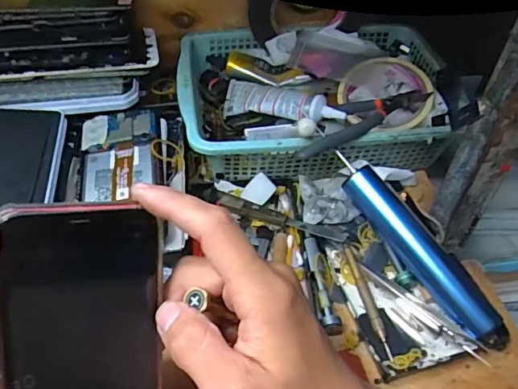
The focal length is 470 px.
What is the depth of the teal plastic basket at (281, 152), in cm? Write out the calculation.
Opposite edges: (187, 137), (450, 129)
Actual span across the line of sight: about 27.3 cm
Span in the image = sqrt((450 - 187)^2 + (137 - 129)^2) = 263 px
Depth = focal length * actual span / span in the image = 470 * 27.3 / 263 = 48.8 cm
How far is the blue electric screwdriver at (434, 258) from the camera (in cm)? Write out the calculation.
Opposite edges: (353, 171), (503, 347)
Actual span across the line of sight: about 18.2 cm
Span in the image = sqrt((503 - 353)^2 + (347 - 171)^2) = 231 px
Depth = focal length * actual span / span in the image = 470 * 18.2 / 231 = 37.0 cm
